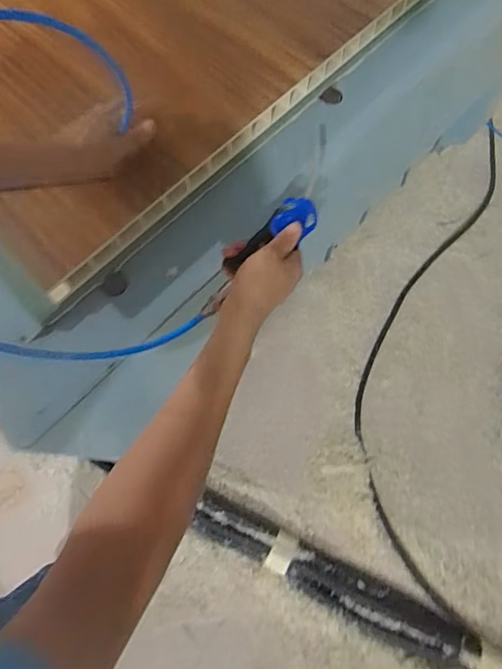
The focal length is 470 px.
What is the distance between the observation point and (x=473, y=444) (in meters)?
1.316

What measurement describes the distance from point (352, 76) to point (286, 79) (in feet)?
0.468

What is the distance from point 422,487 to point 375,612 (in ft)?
0.997

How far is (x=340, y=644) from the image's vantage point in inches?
47.43

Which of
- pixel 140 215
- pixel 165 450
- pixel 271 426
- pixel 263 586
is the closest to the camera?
pixel 165 450

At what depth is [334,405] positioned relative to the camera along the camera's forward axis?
1350 millimetres

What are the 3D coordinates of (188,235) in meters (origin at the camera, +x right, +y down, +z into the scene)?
(-0.087, -0.142, 0.639)

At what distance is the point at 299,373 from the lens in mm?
1392

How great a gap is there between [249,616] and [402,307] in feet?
2.909

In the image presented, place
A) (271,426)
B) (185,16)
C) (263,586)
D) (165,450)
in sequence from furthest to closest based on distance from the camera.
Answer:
(271,426) > (263,586) > (185,16) > (165,450)

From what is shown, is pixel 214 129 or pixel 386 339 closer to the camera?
pixel 214 129

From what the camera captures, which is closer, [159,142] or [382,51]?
[159,142]

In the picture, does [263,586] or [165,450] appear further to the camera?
[263,586]

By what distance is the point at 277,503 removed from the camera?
1.293 metres

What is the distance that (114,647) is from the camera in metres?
0.357

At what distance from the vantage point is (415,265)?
1446mm

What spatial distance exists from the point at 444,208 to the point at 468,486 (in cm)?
83.6

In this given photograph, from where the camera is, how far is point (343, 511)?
1.281m

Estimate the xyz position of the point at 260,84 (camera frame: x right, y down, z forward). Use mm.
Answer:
(15, -371, 637)

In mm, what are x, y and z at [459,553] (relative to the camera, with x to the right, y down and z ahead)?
(523, 532, 1272)

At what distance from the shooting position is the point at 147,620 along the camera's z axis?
1.252 m

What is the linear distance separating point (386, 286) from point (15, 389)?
1.113 meters

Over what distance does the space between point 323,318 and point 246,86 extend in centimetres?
85.6
